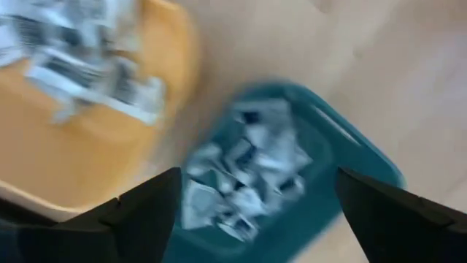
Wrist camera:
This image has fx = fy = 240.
Fingertips: closer than 7 centimeters to the yellow bin at 66,153? no
